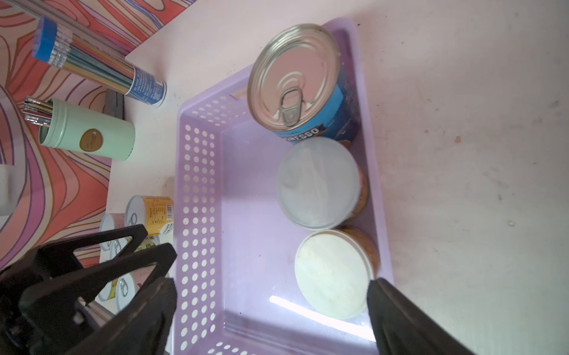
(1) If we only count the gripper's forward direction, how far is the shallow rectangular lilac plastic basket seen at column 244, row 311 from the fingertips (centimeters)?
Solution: 12.1 cm
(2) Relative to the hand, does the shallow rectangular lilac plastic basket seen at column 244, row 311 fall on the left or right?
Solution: left
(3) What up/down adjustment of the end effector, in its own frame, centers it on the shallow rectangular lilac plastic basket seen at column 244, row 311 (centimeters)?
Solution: 21.4 cm down
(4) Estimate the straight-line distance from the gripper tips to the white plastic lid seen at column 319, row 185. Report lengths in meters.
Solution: 0.096 m
